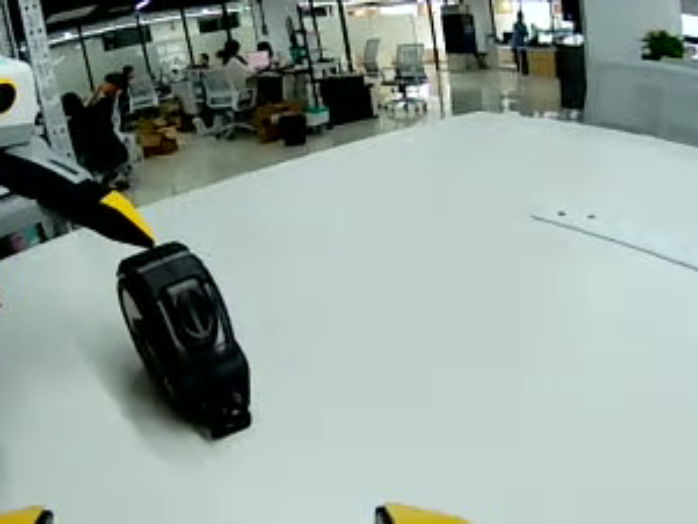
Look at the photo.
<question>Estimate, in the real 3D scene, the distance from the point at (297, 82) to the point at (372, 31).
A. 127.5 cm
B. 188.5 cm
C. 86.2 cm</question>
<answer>A.</answer>
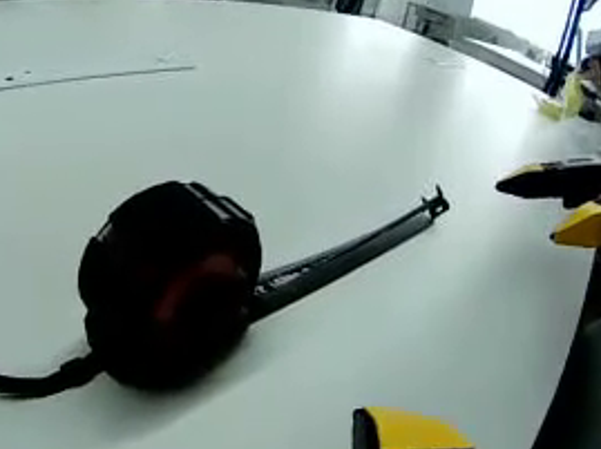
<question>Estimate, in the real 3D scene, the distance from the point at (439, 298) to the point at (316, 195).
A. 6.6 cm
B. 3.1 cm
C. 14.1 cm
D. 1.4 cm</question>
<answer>C.</answer>
